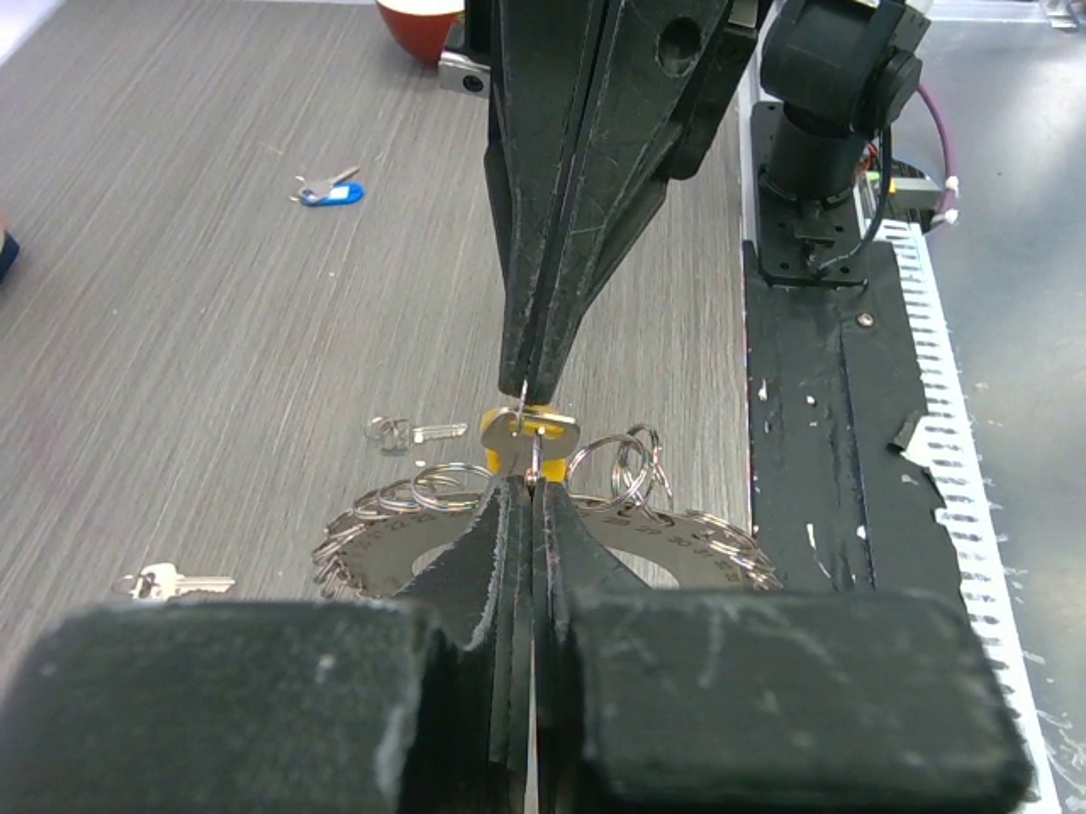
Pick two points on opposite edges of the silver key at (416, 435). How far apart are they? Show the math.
Physical span ≈ 5.7 cm
Endpoints: (367, 435), (462, 435)
Apparent span = 462 − 367 = 95 px
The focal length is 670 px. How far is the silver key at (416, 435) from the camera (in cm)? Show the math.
Distance = focal length × physical span / apparent span = 670 × 5.7 / 95 = 40.2 cm
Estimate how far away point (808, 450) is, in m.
0.384
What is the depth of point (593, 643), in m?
0.034
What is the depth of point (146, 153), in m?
0.556
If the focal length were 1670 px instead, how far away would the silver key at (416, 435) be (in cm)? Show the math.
Distance = focal length × physical span / apparent span = 1670 × 5.7 / 95 = 100.2 cm
